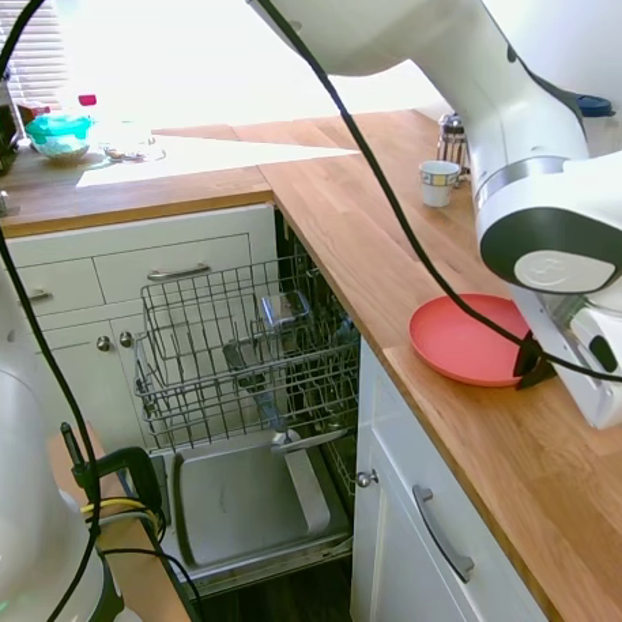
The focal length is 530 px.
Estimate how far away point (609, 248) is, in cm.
36.8
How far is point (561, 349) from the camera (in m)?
0.523
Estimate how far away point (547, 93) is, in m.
0.435
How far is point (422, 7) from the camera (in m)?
0.260
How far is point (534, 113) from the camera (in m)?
0.423
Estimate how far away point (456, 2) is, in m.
0.277
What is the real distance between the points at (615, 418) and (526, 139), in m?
0.265
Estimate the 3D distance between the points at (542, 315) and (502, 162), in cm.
20.0
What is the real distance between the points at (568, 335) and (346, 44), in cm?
36.9
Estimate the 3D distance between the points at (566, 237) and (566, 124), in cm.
11.3
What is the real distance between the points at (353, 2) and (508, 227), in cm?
19.5
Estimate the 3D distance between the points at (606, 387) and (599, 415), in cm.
3.3
